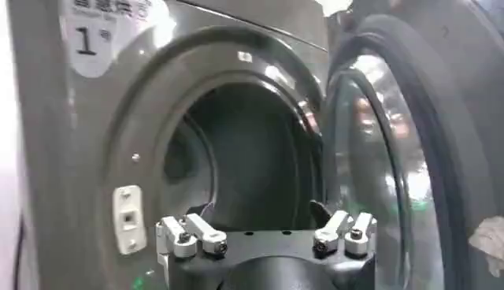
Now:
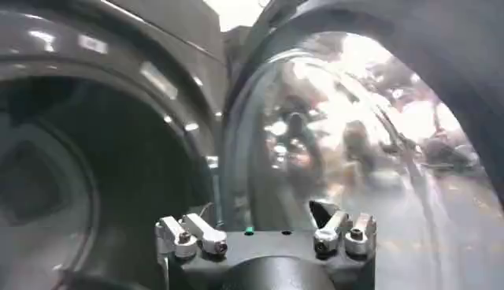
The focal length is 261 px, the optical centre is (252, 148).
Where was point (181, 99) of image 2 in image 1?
[298, 88]
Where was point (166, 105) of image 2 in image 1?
[288, 93]
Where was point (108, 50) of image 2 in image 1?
[252, 59]
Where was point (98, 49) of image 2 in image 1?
[247, 59]
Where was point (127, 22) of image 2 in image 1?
[266, 36]
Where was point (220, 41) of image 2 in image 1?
[324, 29]
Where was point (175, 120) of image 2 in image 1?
[294, 104]
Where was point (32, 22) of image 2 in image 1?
[218, 52]
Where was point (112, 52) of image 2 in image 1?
[254, 59]
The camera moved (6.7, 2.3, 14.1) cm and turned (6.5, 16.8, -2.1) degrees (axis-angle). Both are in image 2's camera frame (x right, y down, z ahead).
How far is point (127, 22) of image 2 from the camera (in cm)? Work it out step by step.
Same point in image 1: (266, 36)
Lens distortion: small
Corrected for the turn = (266, 36) rotated by (-6.5, -16.8, 2.1) degrees = (193, 67)
Disparity in x = 193 − 127 = 66 px
Pixels from centre = 193 − 252 = -59 px
Depth = (focal length × move right − pixels from centre × move ahead) / disparity = (261 × 6.7 − (-59) × 14.1) / 66 = (1748.7 − (-831.9)) / 66 = 2580.6 / 66 = 39.1 cm
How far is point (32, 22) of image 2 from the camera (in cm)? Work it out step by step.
Same point in image 1: (218, 52)
Lens distortion: small
Corrected for the turn = (218, 52) rotated by (-6.5, -16.8, 2.1) degrees = (141, 75)
Disparity in x = 141 − 32 = 109 px
Pixels from centre = 141 − 252 = -111 px
Depth = (focal length × move right − pixels from centre × move ahead) / disparity = (261 × 6.7 − (-111) × 14.1) / 109 = (1748.7 − (-1565.1)) / 109 = 3313.8 / 109 = 30.4 cm
